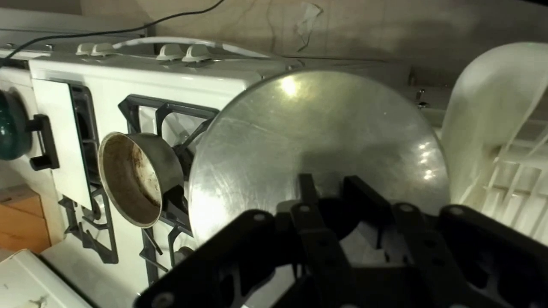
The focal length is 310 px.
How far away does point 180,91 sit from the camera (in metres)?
0.509

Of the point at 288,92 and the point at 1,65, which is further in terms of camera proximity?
the point at 1,65

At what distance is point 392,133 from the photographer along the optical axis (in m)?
0.174

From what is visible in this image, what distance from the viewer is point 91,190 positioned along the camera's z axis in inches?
29.54

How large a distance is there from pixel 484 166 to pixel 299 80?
0.129 m

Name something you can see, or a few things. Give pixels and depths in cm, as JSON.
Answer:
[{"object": "round metal lid", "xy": [274, 124], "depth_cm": 17.1}, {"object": "pan", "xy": [169, 160], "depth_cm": 50.0}]

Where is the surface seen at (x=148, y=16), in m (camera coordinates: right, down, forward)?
(-0.849, -0.932, 2.087)

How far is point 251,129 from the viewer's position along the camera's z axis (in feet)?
0.558

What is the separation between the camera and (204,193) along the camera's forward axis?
0.560ft

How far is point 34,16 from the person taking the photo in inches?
53.56

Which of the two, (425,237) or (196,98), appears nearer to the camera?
(425,237)

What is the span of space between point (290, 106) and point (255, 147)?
0.029 m

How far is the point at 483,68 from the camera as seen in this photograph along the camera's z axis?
7.08 inches

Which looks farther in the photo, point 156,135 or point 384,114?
point 156,135

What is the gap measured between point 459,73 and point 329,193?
1.157 metres

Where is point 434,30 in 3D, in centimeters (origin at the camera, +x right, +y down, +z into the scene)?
(56.1, -44.7, 111.2)

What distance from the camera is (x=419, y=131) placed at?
0.173 metres

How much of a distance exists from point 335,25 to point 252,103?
1.292 meters
